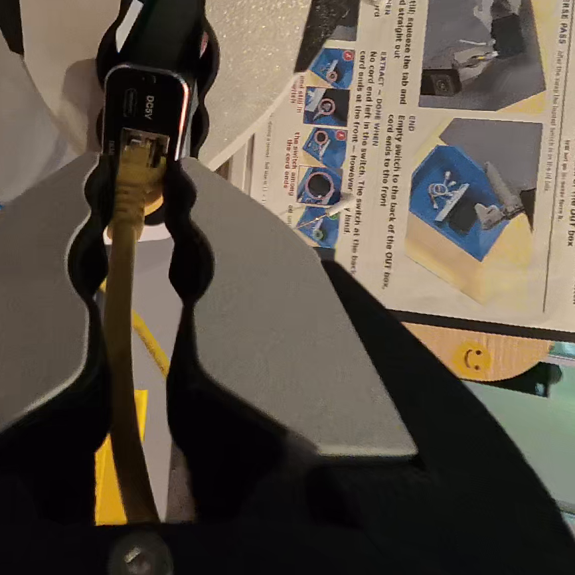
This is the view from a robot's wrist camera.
- lens-to-wooden board at x=504, y=364 distance: 0.437 meters
- the printed sheet at x=546, y=143 distance from lens: 0.409 meters
- depth of the surface at x=372, y=78: 0.390 meters
- the surface at x=252, y=176 z-depth: 0.385 meters
